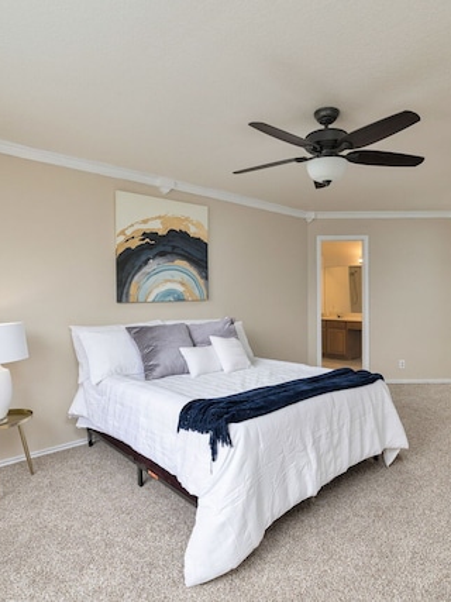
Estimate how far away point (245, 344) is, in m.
4.016
